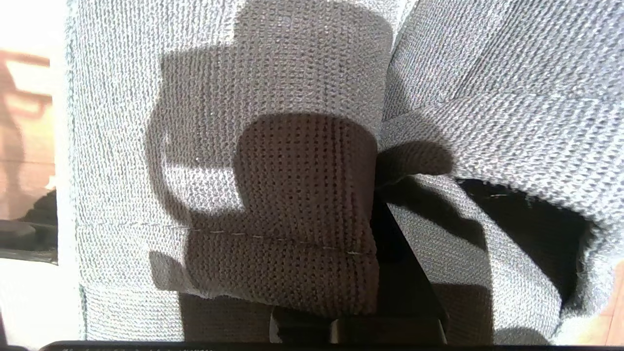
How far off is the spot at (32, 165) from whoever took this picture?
Roughly 49.5 cm.
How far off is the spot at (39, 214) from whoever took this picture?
Roughly 51.1 cm.
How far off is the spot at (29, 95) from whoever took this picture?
Roughly 47.9 cm.
